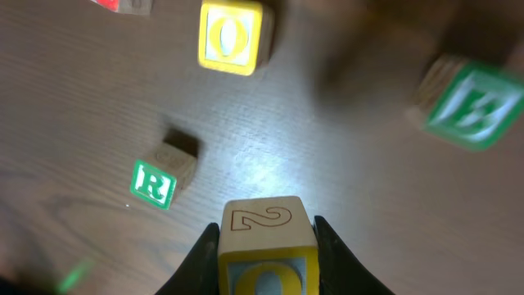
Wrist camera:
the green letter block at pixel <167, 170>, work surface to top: 31 mm
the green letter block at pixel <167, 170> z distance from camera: 171 mm
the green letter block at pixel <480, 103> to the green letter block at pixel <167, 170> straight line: 168 mm
